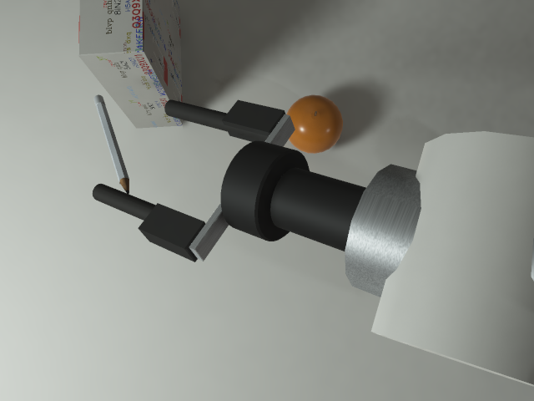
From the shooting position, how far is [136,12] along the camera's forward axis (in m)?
0.507

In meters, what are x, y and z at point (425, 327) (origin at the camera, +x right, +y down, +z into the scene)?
(0.077, 0.062, 0.264)

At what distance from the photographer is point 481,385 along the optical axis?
63.5 cm

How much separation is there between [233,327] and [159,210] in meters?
0.296

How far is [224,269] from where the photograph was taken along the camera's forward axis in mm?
667

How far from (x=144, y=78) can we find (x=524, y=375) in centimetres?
44.3

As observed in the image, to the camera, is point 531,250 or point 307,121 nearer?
point 531,250

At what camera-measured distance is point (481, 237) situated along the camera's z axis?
263mm

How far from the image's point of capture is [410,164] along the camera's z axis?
68.7 cm

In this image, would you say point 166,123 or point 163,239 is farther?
point 166,123

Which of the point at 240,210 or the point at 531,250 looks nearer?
the point at 531,250

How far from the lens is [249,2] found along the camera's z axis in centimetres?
73.5

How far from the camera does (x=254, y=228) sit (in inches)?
14.47

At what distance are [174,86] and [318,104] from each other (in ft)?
0.572

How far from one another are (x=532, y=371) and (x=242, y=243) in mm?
452

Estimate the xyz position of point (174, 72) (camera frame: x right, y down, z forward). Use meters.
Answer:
(-0.112, -0.156, 0.664)

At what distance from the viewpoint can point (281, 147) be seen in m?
0.378

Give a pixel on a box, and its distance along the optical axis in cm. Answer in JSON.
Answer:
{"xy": [134, 55], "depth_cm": 50.6}
